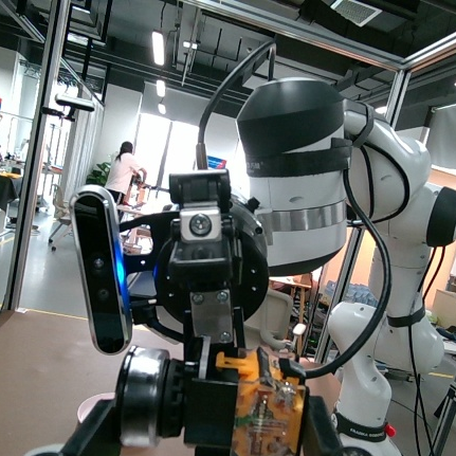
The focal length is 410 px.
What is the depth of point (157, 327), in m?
0.25
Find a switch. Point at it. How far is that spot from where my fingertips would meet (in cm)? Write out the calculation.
Where the fingertips would meet: pixel (211, 413), depth: about 16.4 cm
Switch: pixel (267, 418), depth: about 14.0 cm
Ahead = object depth - fingertip depth = 14.0 - 16.4 = -2.4 cm
Right of the fingertips: about 2.1 cm
Down from the fingertips: about -0.7 cm
Straight-line distance = sqrt(ahead^2 + right^2 + down^2) = sqrt((-2.4)^2 + 2.1^2 + (-0.7)^2) = 3.3 cm
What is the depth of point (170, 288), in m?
0.23
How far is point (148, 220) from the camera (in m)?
0.26
